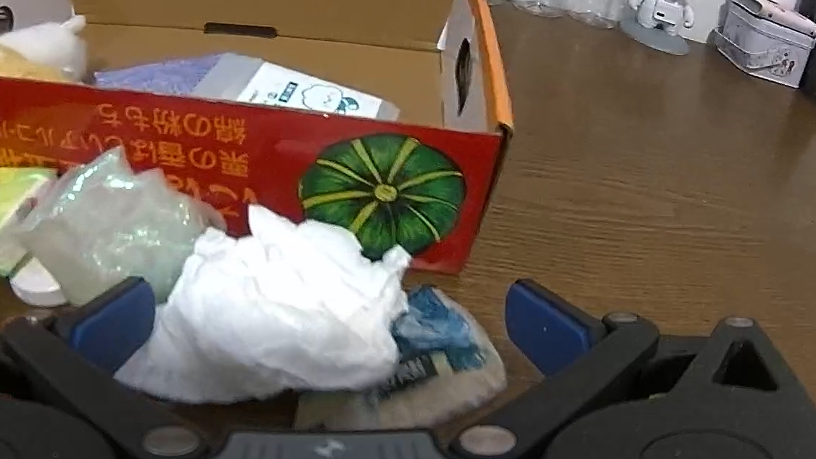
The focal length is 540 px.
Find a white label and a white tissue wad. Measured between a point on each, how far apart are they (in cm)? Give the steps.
White label: pixel (275, 85), depth ≈ 23.3 cm
White tissue wad: pixel (270, 311), depth ≈ 14.1 cm
Difference in the image plane ≈ 7.2 cm
Depth difference = 23.3 - 14.1 = 9.2 cm
Straight-line distance = √(difference in the image plane² + depth difference²) = √(7.2² + 9.2²) = 11.7 cm
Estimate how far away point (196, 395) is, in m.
0.15
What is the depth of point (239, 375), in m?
0.14
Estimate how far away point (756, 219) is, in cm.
25.5
